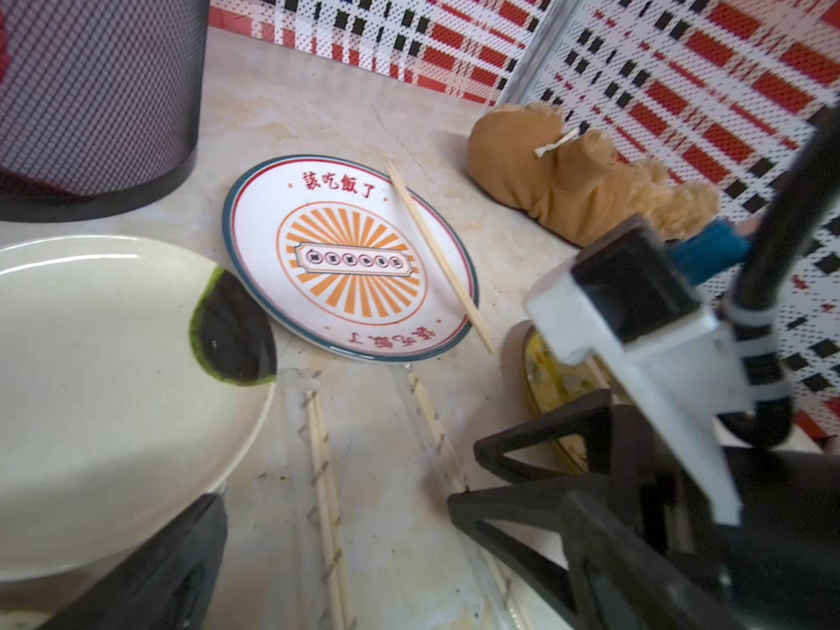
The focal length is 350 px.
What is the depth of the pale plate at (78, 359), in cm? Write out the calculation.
Real span ≈ 14.7 cm
Edge pixels: (77, 235), (77, 565)
Apparent span = 565 - 235 = 330 px
Depth = focal length * real span / apparent span = 350 * 14.7 / 330 = 15.6 cm
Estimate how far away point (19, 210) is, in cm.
19.4
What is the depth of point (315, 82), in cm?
45.8
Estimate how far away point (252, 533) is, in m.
0.16
